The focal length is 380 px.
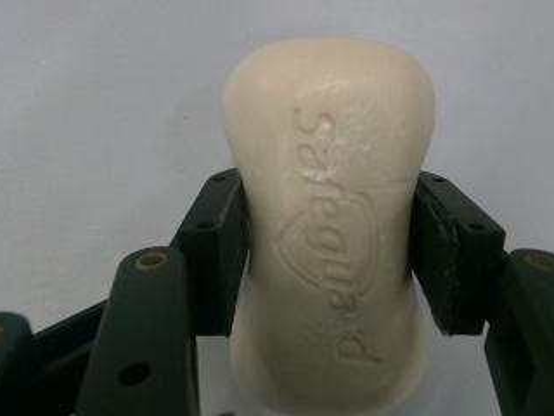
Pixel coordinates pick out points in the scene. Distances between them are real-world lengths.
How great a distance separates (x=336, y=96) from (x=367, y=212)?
0.078ft

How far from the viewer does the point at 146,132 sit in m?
0.119

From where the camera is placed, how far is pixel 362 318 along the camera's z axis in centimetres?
7.8

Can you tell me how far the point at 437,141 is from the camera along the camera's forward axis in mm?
120

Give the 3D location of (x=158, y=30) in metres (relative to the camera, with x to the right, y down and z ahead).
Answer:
(-0.037, -0.056, 0.120)

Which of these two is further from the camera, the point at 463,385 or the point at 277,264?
the point at 463,385

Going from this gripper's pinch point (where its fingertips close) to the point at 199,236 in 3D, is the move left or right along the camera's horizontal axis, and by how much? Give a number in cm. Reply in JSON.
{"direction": "left", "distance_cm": 2.6}

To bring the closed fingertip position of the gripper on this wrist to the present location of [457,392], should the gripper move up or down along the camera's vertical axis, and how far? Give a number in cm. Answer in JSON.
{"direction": "down", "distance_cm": 6.4}

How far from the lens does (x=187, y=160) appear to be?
0.119 meters

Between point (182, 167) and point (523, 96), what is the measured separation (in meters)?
0.115

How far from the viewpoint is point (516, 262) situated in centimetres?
6.7

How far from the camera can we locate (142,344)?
55 millimetres

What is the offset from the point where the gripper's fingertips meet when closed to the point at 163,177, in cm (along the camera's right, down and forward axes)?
(-4.7, -0.5, 1.1)

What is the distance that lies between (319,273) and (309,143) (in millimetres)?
26

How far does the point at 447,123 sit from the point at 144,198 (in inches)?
3.94

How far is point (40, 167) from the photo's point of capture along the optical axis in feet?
0.387

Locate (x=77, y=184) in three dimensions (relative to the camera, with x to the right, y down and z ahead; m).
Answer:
(-0.061, -0.007, 0.118)

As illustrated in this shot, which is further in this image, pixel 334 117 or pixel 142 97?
pixel 142 97

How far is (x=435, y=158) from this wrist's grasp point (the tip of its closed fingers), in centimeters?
4.4

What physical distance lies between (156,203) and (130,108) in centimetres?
3.1

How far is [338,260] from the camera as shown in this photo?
76mm

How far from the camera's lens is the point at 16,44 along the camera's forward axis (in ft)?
0.391

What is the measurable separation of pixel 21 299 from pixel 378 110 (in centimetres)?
11.5

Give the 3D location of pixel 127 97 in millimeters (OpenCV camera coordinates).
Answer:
(-46, -34, 119)

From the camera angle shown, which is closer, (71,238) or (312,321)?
(312,321)
